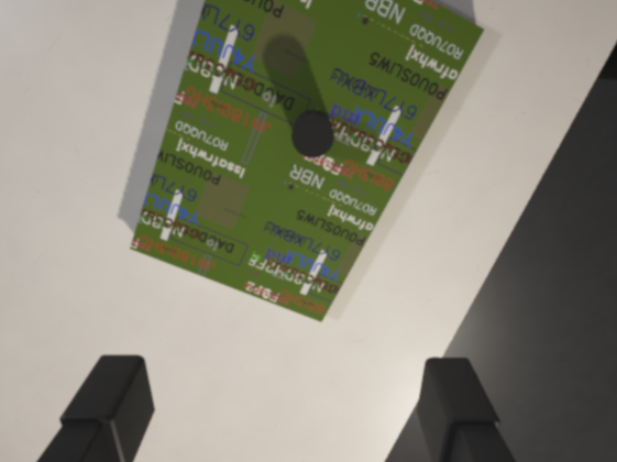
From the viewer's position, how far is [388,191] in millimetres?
308

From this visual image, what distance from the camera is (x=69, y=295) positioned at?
1.181 ft

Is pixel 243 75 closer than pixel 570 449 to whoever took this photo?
Yes

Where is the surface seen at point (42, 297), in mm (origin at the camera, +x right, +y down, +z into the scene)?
(-231, 58, 361)

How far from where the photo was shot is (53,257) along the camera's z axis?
34.6 cm

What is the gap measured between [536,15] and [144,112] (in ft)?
0.894

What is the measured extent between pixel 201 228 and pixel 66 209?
110 millimetres

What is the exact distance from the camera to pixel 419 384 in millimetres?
394

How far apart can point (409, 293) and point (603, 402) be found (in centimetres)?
133.5

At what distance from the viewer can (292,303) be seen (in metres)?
0.345

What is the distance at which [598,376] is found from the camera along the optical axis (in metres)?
1.244

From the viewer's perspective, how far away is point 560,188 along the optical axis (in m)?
1.023

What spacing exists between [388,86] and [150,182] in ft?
0.596

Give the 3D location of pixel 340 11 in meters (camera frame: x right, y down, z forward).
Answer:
(0.020, -0.136, 0.264)

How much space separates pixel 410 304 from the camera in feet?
1.182

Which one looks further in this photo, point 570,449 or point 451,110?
point 570,449
